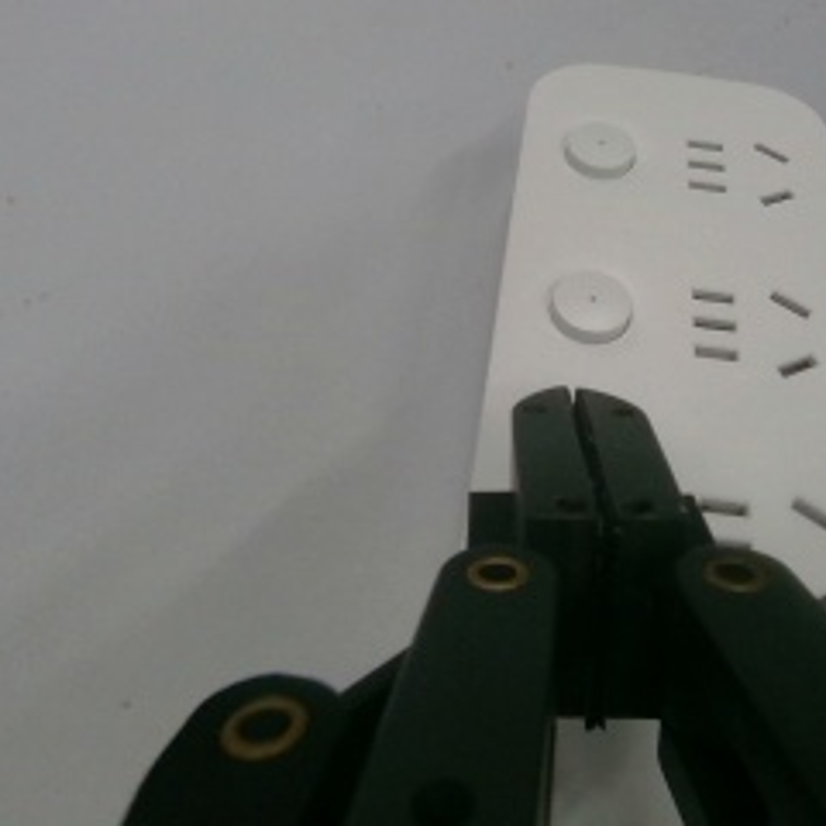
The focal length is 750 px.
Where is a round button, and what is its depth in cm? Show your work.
Location: (590, 294)
Edges: (552, 308), (631, 308)
Span in the image = 631 - 552 = 79 px
True span ~ 1.4 cm
Distance from the camera = focal length * true span / span in the image = 750 * 1.4 / 79 = 13.3 cm
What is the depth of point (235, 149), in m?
0.19
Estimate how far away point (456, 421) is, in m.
0.15
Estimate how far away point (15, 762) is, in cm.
11.6
